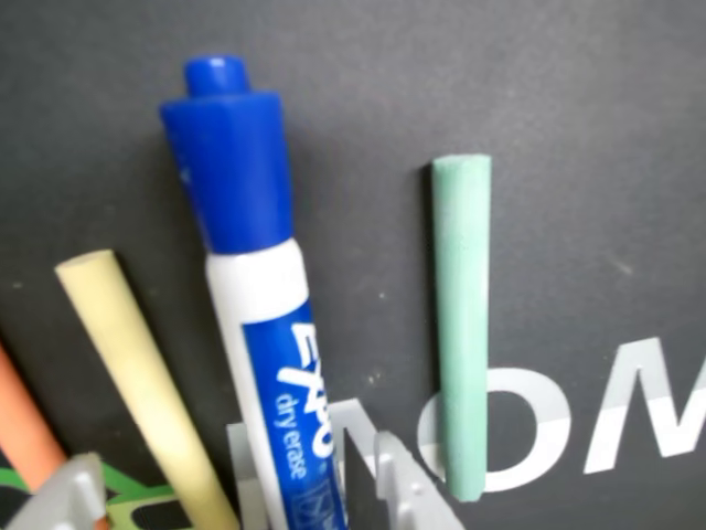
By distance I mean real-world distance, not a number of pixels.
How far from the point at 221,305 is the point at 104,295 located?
25 millimetres

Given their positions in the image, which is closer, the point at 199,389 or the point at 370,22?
the point at 370,22

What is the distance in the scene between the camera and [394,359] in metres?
0.09

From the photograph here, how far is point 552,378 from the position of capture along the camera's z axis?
0.297ft

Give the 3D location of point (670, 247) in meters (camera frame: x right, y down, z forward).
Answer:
(0.066, -0.005, 0.079)

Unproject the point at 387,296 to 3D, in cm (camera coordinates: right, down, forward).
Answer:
(0.8, 0.5, 8.2)

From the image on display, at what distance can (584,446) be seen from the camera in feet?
0.32

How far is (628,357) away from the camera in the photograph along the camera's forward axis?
8.9cm

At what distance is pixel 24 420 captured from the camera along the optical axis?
0.09m

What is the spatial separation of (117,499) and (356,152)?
11.0cm

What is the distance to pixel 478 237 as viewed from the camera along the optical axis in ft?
0.23

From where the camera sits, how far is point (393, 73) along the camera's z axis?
66mm

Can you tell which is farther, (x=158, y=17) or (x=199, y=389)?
(x=199, y=389)

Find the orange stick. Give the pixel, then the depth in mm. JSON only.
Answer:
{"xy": [23, 425], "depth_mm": 85}

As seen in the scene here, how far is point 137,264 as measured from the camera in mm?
78

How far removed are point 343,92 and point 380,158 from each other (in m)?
0.01
